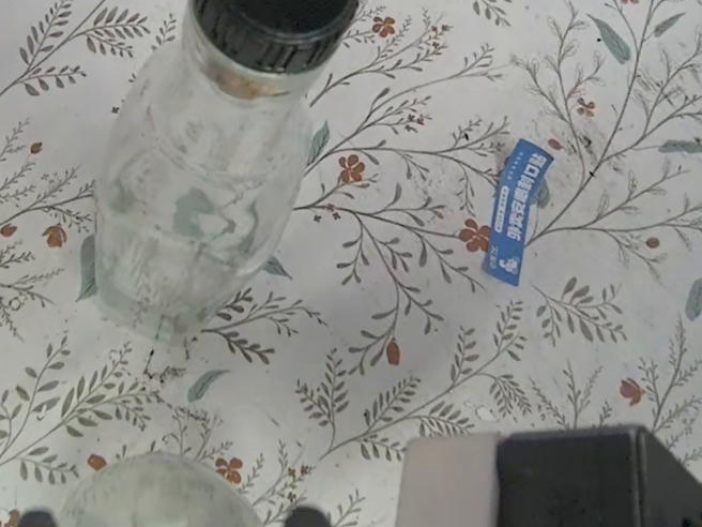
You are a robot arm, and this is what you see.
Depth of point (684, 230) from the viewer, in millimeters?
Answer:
451
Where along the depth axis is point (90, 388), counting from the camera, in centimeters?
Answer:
33.4
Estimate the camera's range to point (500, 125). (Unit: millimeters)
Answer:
428
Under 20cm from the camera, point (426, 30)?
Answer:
No.
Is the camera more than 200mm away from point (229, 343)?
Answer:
Yes.
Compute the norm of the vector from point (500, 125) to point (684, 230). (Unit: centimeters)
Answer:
11.2
